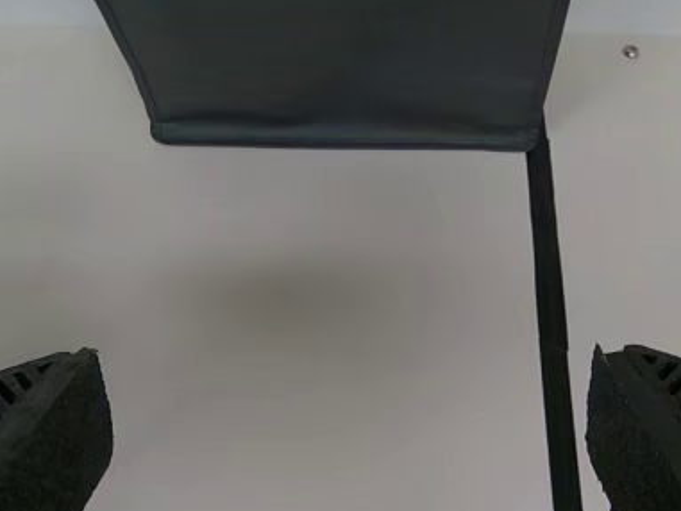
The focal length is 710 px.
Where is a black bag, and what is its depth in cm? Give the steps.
Location: (324, 20)
Edge pixels: (108, 22), (562, 22)
Apparent span = 562 − 108 = 454 px
Actual span ≈ 28.6 cm
Distance = focal length × actual span ÷ apparent span = 710 × 28.6 ÷ 454 = 44.7 cm
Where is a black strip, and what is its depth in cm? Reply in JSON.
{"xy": [571, 510], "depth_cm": 42.5}
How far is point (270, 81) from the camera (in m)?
0.484
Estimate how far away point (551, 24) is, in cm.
44.3
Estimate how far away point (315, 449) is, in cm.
43.8
